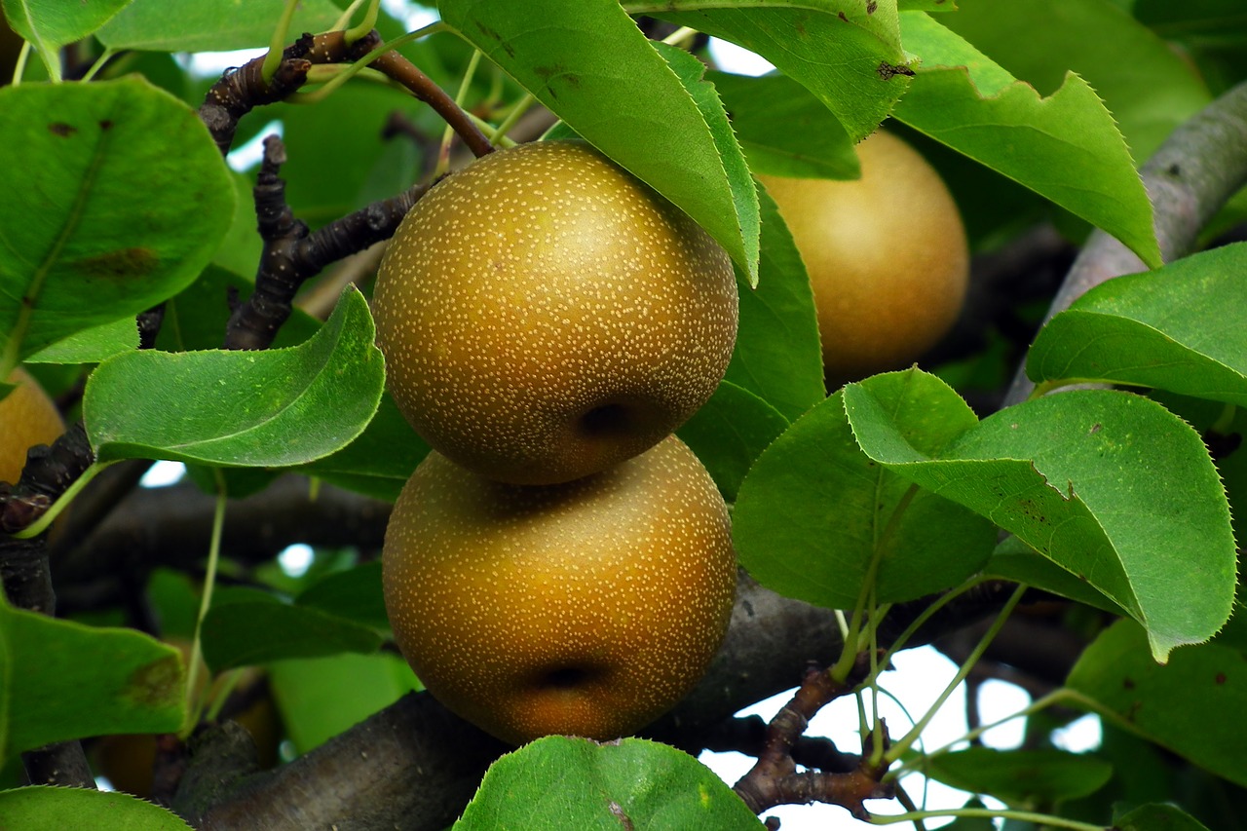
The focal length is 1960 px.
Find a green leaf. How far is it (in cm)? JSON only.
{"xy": [601, 789], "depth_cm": 39.9}
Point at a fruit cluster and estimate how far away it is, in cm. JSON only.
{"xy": [557, 445], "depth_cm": 41.7}
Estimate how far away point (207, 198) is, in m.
0.361
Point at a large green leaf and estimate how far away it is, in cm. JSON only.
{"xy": [1087, 497], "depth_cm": 39.9}
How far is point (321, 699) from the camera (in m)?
0.710
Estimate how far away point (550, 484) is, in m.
0.438
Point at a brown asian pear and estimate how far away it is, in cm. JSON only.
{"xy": [550, 314], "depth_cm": 39.6}
